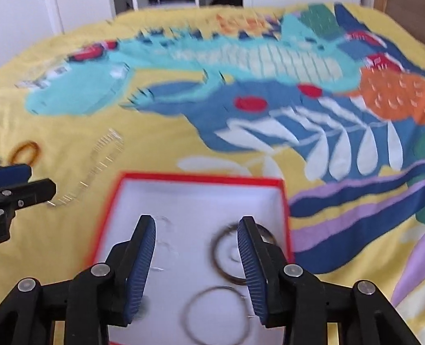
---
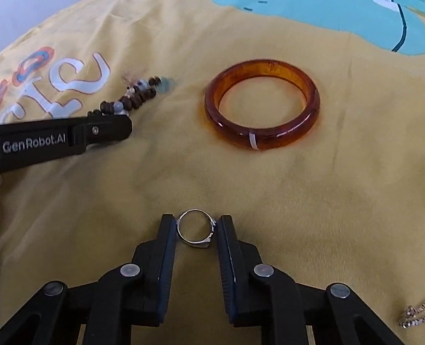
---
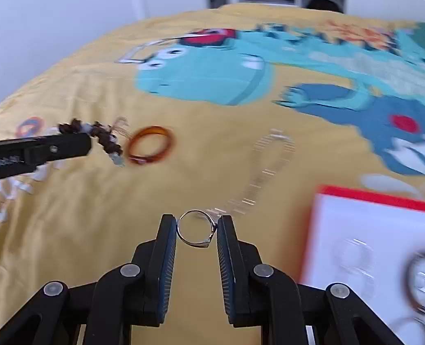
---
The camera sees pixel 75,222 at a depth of 0.290 meters.
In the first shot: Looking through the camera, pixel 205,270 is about 0.261 meters away.
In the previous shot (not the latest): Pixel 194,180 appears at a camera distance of 0.136 meters.
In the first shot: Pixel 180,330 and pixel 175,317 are 0.016 meters apart.
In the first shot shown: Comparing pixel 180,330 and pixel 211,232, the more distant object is pixel 211,232.
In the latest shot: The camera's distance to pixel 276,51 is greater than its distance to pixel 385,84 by 0.144 meters.
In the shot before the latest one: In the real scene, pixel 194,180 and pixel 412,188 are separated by 0.124 meters, point to point.
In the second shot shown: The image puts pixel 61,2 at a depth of 0.995 meters.
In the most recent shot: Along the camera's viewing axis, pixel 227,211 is 0.288 meters out.
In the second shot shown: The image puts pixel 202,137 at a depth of 0.152 meters.
